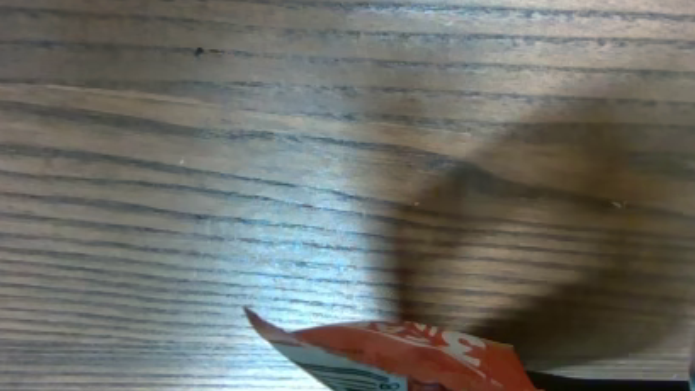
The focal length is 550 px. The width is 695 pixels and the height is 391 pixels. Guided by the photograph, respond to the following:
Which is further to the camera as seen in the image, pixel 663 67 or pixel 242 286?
pixel 242 286

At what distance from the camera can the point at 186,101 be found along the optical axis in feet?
0.409

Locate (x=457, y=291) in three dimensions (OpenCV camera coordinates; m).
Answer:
(0.032, 0.028, 0.156)

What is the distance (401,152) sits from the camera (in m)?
0.133

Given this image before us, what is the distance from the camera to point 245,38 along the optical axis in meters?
0.119

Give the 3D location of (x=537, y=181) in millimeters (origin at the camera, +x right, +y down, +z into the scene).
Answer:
(49, -4, 139)

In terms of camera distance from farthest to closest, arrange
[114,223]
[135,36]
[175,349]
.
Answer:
[175,349] → [114,223] → [135,36]

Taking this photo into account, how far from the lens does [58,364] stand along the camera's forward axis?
0.526 feet

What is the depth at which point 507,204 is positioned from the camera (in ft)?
0.466

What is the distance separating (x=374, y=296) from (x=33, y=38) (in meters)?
0.098

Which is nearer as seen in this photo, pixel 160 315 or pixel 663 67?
pixel 663 67

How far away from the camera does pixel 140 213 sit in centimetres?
13.8

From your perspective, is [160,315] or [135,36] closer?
[135,36]

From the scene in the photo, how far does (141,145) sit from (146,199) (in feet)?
0.046

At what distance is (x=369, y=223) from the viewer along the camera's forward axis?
143 mm

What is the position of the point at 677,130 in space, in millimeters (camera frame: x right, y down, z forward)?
(84, -17, 133)

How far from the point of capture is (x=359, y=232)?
0.472 ft

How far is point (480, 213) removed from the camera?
0.469ft

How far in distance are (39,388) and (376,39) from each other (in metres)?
0.136

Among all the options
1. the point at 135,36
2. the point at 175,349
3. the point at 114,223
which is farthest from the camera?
the point at 175,349

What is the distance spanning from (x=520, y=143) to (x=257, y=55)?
0.065 m

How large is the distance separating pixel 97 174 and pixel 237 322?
0.175ft

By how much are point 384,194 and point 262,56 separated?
43mm
